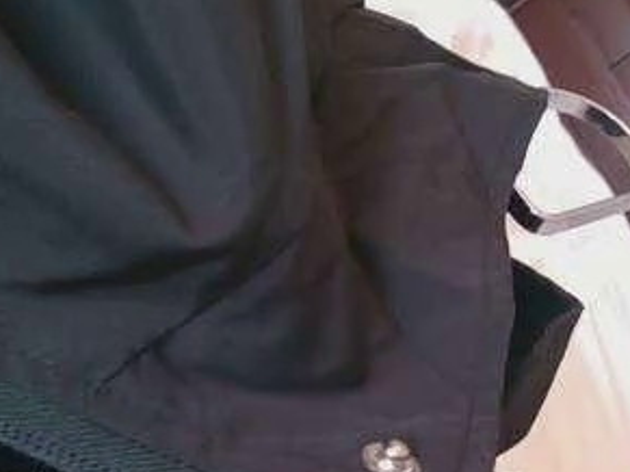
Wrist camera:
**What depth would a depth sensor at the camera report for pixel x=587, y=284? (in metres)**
around 0.873 meters

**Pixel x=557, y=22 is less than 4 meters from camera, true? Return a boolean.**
true

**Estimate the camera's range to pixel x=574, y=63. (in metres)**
around 2.869 meters

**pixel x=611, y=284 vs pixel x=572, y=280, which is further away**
pixel x=611, y=284

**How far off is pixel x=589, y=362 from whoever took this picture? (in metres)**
around 0.726 meters

